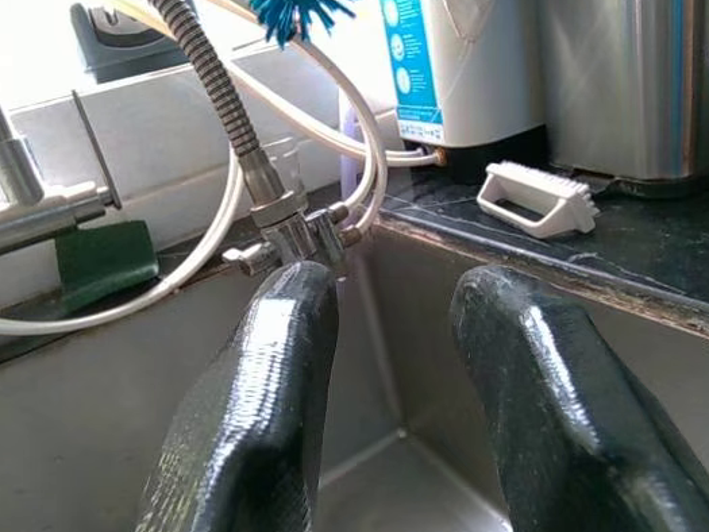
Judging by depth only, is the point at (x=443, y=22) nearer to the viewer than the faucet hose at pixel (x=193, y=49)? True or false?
False.
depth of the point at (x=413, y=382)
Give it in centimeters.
44.5 cm.
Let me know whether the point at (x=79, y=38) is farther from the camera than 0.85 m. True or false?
False.
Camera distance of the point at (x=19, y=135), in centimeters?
33.1 cm.
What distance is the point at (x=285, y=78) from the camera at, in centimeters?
42.6 cm.
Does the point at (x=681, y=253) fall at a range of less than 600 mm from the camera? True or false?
True.
